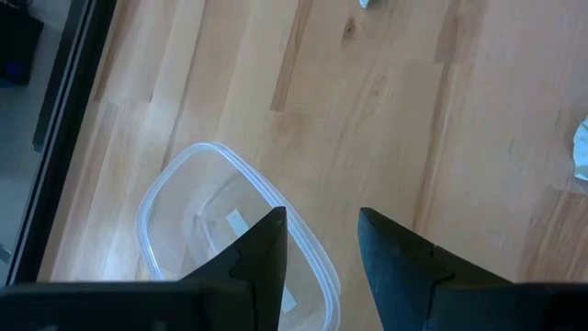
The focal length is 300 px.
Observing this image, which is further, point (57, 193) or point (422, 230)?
point (57, 193)

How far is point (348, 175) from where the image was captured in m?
0.195

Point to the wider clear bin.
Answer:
[198,225]

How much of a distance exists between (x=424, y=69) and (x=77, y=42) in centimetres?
33.5

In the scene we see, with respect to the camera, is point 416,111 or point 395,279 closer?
point 395,279

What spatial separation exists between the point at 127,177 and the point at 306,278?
193 millimetres

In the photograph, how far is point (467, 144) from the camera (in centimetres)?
17.0

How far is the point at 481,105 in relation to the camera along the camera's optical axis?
17.0cm

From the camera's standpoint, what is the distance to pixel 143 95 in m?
0.281

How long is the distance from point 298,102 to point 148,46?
177 mm

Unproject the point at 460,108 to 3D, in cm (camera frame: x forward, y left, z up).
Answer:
(17.4, -9.6, 3.5)

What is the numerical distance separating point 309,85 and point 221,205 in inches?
4.39

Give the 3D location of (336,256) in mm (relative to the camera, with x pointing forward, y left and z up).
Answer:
(191, -26, -57)

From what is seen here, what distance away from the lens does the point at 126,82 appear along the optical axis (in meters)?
0.293

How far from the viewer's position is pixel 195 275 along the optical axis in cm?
6.1

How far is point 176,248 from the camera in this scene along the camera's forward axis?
242 millimetres

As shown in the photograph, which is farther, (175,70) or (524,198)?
(175,70)

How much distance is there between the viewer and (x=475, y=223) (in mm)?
163
